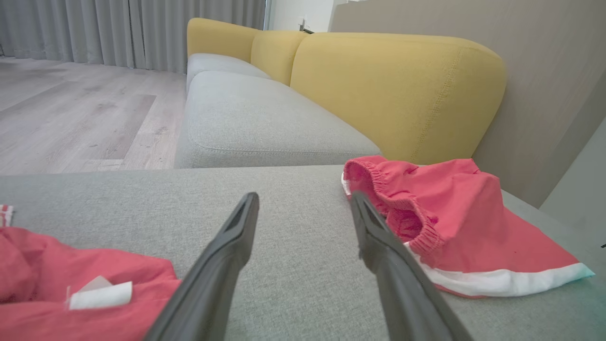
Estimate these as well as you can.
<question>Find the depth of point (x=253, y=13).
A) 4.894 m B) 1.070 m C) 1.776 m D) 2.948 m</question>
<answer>D</answer>
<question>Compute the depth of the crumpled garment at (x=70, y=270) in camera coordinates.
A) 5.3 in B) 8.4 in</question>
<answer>A</answer>
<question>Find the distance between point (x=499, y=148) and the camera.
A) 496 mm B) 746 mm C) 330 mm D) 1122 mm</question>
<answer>B</answer>
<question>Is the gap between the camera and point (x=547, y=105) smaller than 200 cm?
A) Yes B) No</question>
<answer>A</answer>
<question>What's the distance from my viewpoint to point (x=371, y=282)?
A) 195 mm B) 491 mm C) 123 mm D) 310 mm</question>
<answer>A</answer>
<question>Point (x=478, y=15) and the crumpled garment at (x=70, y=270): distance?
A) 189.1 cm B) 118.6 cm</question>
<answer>B</answer>
